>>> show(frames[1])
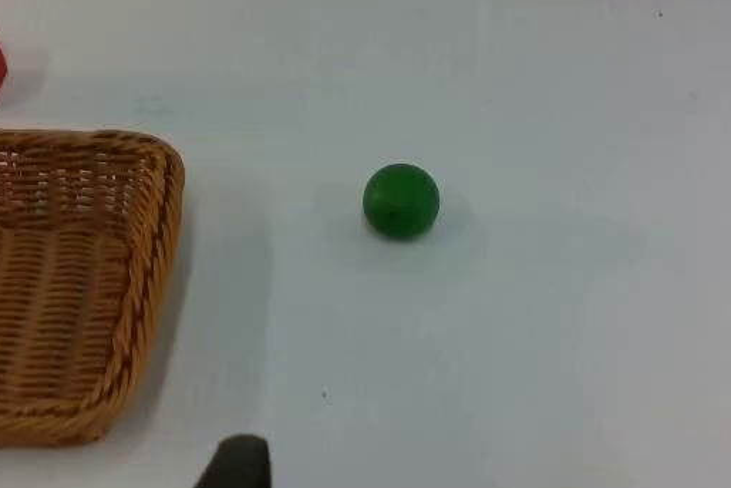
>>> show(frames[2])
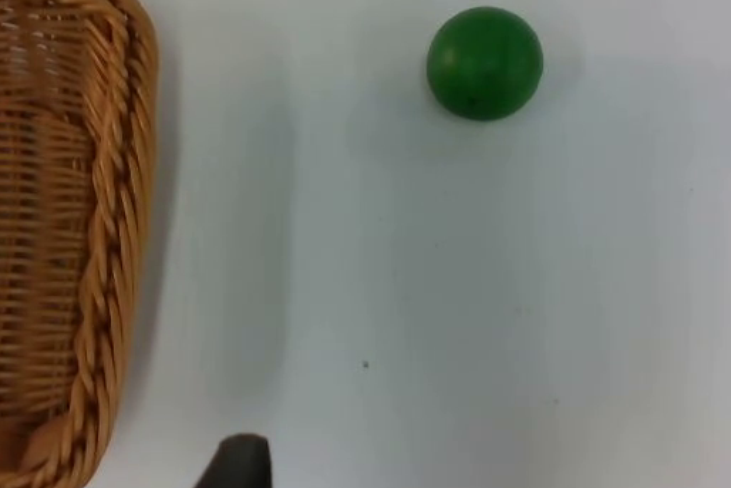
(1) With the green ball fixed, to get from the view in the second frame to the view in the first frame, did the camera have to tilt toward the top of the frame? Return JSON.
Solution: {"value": "yes"}
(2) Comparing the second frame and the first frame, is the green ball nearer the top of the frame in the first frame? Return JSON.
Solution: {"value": "no"}
